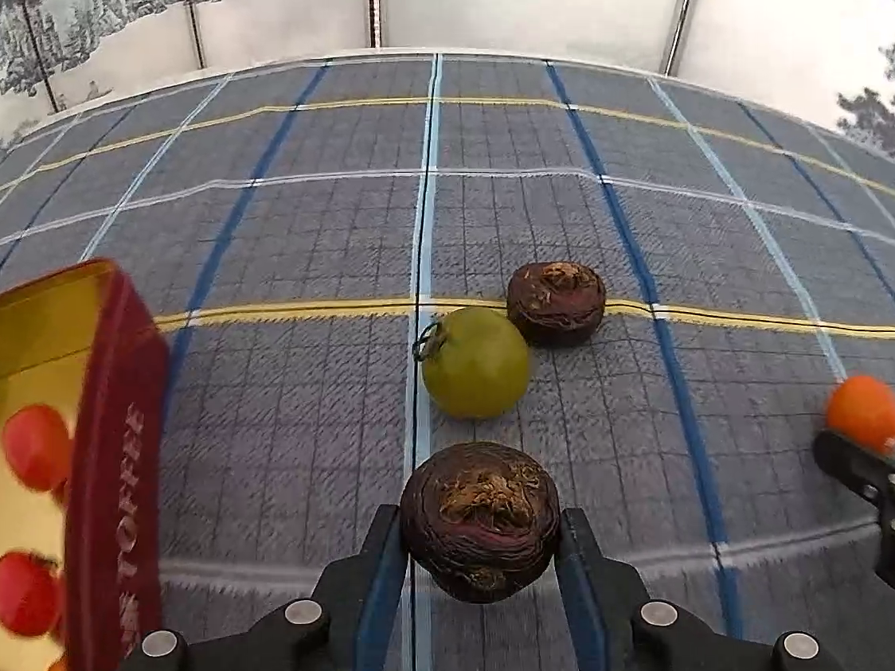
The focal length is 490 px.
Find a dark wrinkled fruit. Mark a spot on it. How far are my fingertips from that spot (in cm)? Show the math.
Where the fingertips would meet: at (477, 519), depth ~ 13.1 cm
Dark wrinkled fruit: at (481, 531), depth ~ 10.3 cm
Forward = object depth - fingertip depth = 10.3 - 13.1 = -2.8 cm
Right of the fingertips ~ 0.1 cm
Down from the fingertips ~ -0.5 cm
Straight-line distance = sqrt(forward**2 + right**2 + down**2) = sqrt((-2.8)**2 + 0.1**2 + (-0.5)**2) = 2.8 cm
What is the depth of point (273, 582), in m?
0.14
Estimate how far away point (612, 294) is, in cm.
21.0
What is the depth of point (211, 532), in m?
0.14
